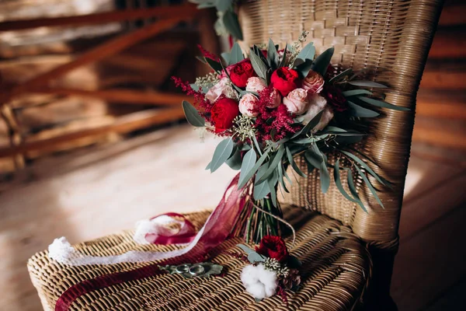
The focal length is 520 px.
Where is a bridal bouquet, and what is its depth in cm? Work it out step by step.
Location: (282, 124)
Edges: (173, 77), (387, 183)
Span in pixels = sqrt((387 - 173)^2 + (183 - 77)^2) = 239 px
Real span ≈ 40.5 cm
Depth = focal length * real span / span in pixels = 520 * 40.5 / 239 = 88.1 cm
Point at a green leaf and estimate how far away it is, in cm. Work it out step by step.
Location: (382, 104)
Edges: (357, 97), (408, 110)
Span in pixels = sqrt((408 - 357)^2 + (110 - 97)^2) = 53 px
Real span ≈ 8.9 cm
Depth = focal length * real span / span in pixels = 520 * 8.9 / 53 = 87.3 cm
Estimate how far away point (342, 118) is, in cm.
92.4
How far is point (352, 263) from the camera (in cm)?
91.9
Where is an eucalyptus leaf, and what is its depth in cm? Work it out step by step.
Location: (366, 167)
Edges: (340, 150), (387, 184)
Span in pixels = sqrt((387 - 340)^2 + (184 - 150)^2) = 58 px
Real span ≈ 10.4 cm
Depth = focal length * real span / span in pixels = 520 * 10.4 / 58 = 93.2 cm
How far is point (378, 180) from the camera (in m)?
0.936
